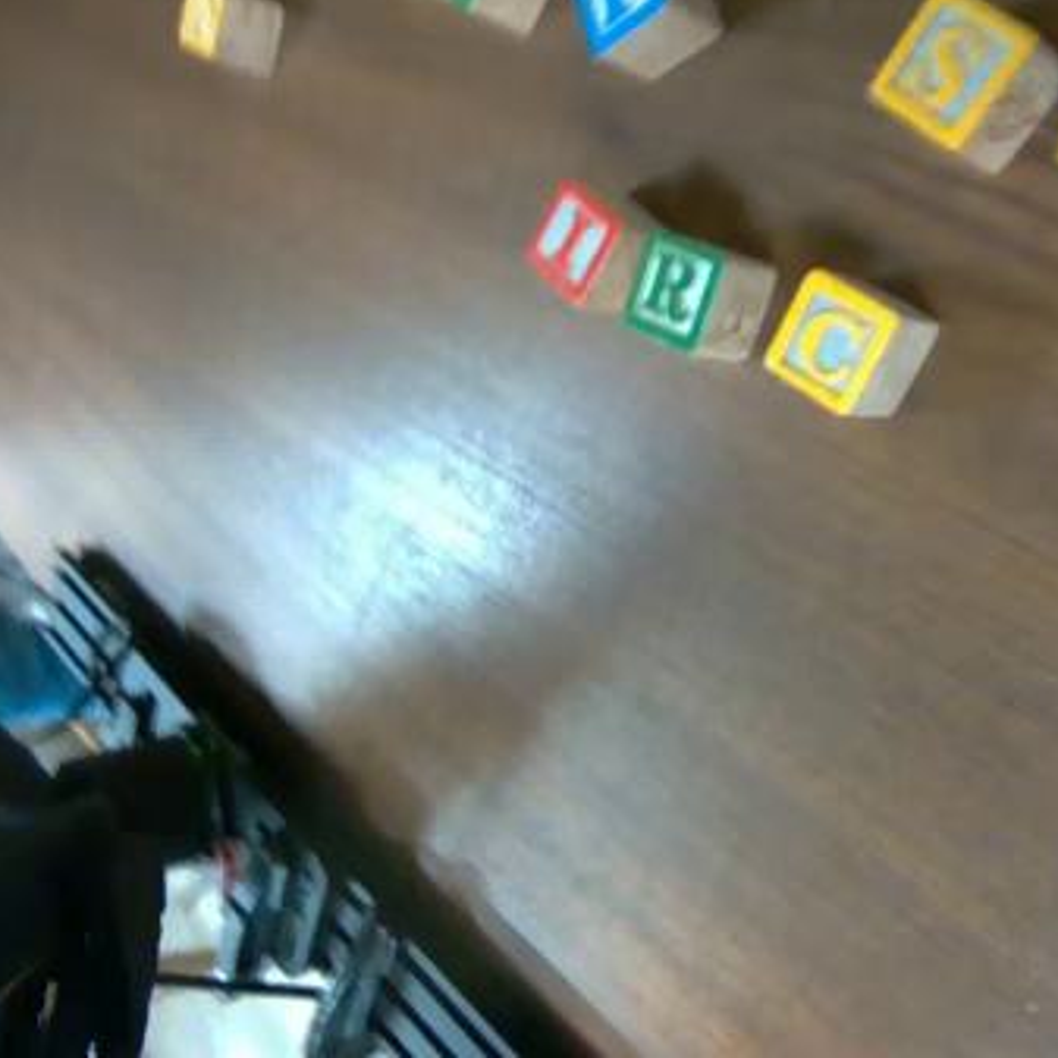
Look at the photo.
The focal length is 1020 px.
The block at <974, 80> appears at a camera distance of 9.7 inches.
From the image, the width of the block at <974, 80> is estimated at 1.6 inches.
